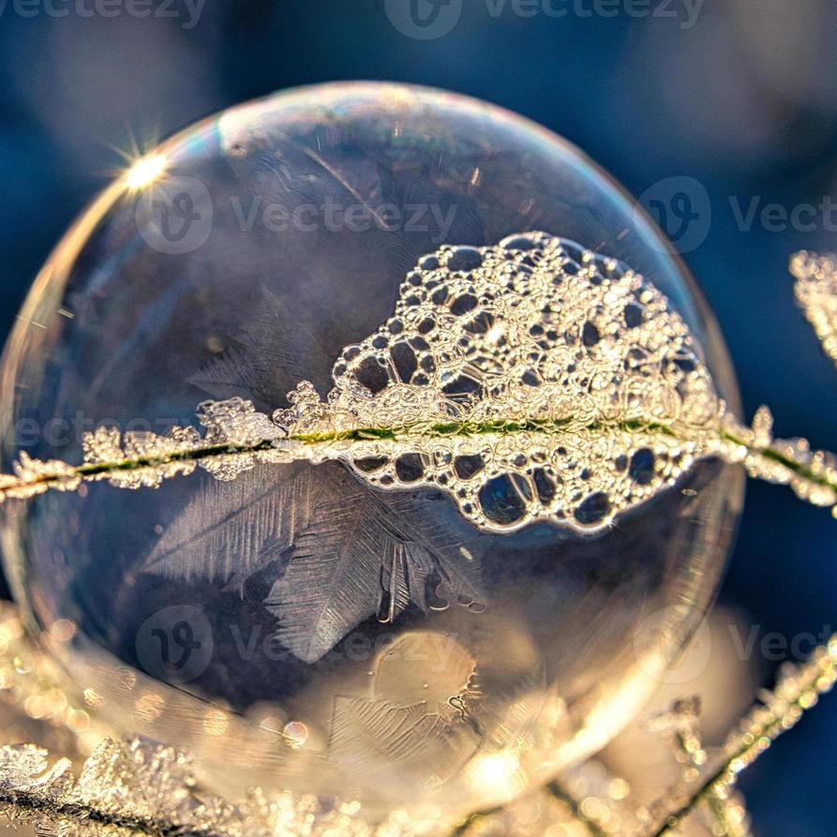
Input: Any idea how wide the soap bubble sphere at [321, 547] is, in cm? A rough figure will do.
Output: 4
